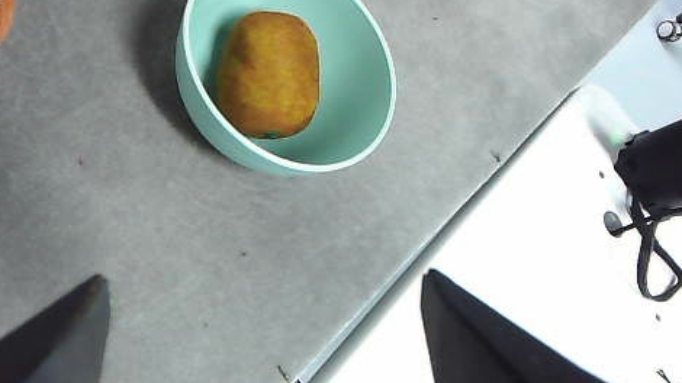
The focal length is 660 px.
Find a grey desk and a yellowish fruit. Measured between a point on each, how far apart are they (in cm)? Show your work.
Grey desk: pixel (83, 205), depth ≈ 30.5 cm
Yellowish fruit: pixel (266, 71), depth ≈ 32.9 cm
Gap across the image ≈ 10.6 cm
Depth gap = 32.9 - 30.5 = 2.4 cm
Total distance = √(gap across the image² + depth gap²) = √(10.6² + 2.4²) = 10.9 cm
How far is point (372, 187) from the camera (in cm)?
38.8
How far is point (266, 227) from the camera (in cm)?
34.6
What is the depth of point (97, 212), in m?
0.306
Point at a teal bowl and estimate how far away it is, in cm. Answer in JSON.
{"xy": [351, 138], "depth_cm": 34.7}
